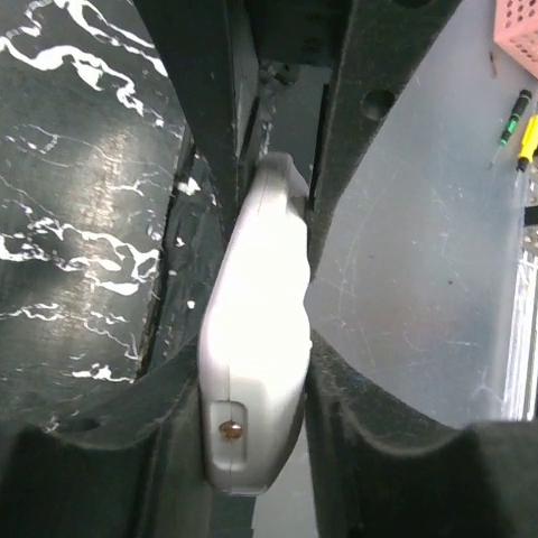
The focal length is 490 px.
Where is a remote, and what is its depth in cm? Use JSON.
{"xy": [256, 336], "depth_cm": 10.6}
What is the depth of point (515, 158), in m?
0.680
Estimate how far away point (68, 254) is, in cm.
34.1
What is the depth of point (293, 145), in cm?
45.4
